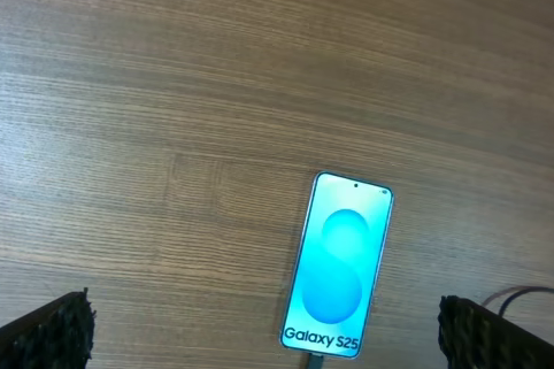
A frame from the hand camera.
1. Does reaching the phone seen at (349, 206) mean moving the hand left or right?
Easy: right.
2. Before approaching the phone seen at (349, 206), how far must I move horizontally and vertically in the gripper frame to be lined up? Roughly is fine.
It's 6 cm right and 8 cm down in the gripper's frame.
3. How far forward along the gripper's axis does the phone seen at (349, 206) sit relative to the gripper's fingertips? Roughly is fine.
Approximately 20 cm.
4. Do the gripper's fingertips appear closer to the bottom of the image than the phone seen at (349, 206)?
Yes.
